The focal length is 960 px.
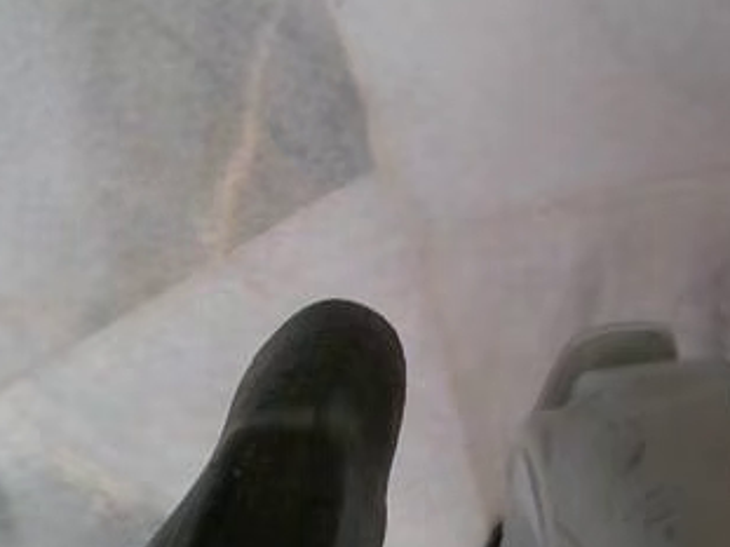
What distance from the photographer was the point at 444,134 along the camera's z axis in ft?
1.993

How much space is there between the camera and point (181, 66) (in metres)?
0.635

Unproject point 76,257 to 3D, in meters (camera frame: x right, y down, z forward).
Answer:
(-0.175, -0.008, 0.619)

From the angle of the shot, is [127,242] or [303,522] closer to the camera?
[303,522]

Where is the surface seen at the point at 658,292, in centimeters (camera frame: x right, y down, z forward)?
(18.1, 1.2, 57.4)

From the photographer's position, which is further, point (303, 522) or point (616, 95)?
point (616, 95)

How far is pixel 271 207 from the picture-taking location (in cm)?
61.1

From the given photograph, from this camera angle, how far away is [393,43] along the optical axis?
0.622 meters

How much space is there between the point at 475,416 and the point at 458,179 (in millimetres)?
148

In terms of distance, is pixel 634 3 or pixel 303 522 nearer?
pixel 303 522

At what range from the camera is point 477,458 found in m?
0.567

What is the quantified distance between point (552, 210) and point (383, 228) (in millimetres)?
106

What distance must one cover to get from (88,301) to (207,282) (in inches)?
2.89

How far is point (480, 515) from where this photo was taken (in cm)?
56.0

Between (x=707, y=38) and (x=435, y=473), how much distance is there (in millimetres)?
328

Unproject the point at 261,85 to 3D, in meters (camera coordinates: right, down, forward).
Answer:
(-0.063, -0.117, 0.626)

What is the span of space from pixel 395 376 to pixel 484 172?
510 millimetres

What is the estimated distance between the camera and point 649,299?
574 millimetres

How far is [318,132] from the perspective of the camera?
61.6 centimetres

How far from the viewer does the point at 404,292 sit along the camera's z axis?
0.591 meters
